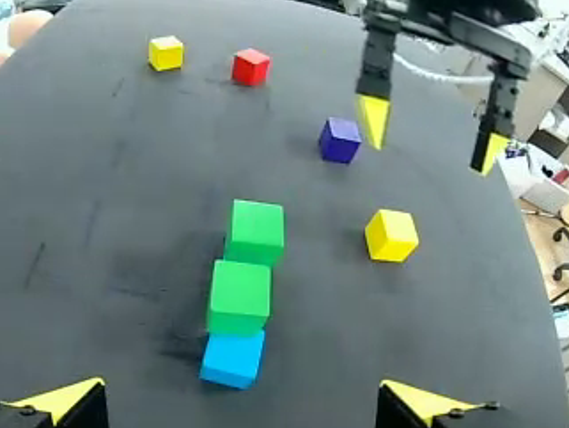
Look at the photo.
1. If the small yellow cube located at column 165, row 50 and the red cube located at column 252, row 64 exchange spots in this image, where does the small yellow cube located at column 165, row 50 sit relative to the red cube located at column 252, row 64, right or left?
right
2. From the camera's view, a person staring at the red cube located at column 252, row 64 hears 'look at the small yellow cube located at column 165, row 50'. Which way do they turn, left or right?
left
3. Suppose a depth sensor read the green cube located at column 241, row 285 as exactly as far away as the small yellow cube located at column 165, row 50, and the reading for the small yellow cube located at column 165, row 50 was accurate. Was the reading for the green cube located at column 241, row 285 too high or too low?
too high
